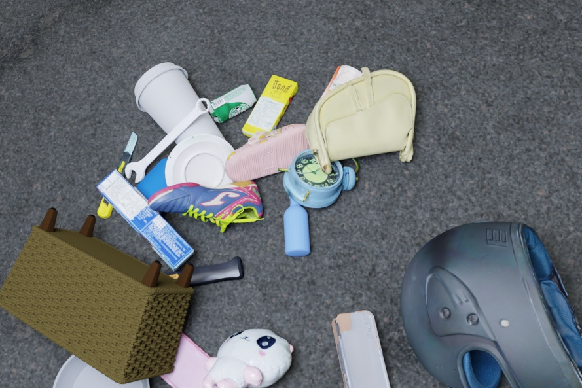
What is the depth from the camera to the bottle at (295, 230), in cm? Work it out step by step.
Edges: (289, 196), (293, 256)
Physical size parallel to the image plane ≈ 11.9 cm
Size in pixels = √((293 - 289)² + (256 - 196)²) = 60 px
Focal length ≈ 600 px
Depth = focal length × physical size / size in pixels = 600 × 11.9 / 60 = 119.0 cm
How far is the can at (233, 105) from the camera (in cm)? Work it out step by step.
Edges: (211, 115), (253, 92)
Physical size parallel to the image plane ≈ 10.6 cm
Size in pixels = √((253 - 211)² + (115 - 92)²) = 48 px
Depth = focal length × physical size / size in pixels = 600 × 10.6 / 48 = 132.5 cm
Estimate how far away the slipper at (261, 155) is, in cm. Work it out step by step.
Edges: (224, 165), (308, 142)
Physical size parallel to the image plane ≈ 17.8 cm
Size in pixels = √((308 - 224)² + (165 - 142)²) = 87 px
Depth = focal length × physical size / size in pixels = 600 × 17.8 / 87 = 122.8 cm
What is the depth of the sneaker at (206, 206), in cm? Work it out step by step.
Edges: (150, 207), (262, 205)
Physical size parallel to the image plane ≈ 21.8 cm
Size in pixels = √((262 - 150)² + (207 - 205)²) = 112 px
Depth = focal length × physical size / size in pixels = 600 × 21.8 / 112 = 116.8 cm
